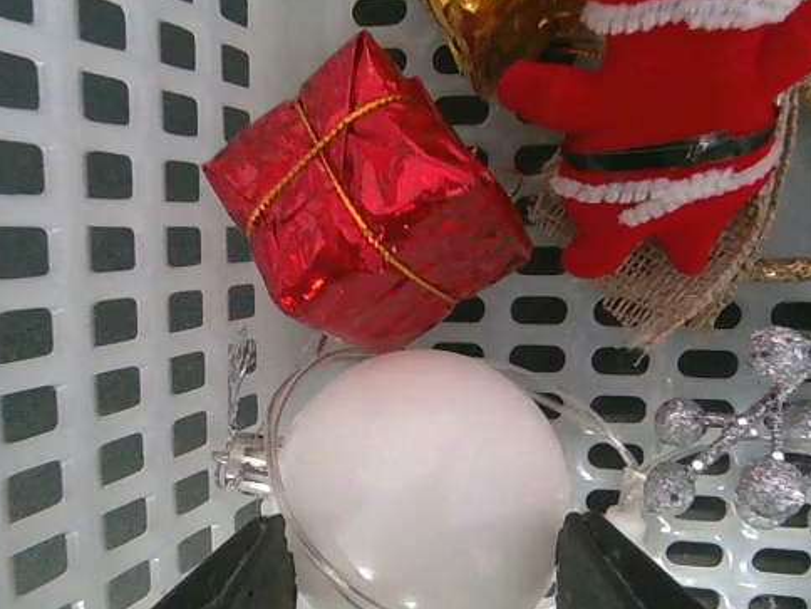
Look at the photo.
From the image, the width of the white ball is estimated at 0.05 m.
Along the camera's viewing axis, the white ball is 0.10 m out.
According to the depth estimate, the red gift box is 0.10 m from the camera.
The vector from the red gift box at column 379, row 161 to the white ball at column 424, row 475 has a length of 0.05 m.
